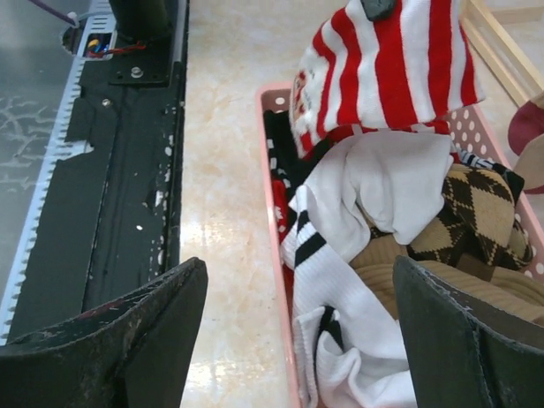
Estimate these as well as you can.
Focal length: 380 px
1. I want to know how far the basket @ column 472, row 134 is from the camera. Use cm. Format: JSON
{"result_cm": 36.5}
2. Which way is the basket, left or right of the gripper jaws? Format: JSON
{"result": "right"}
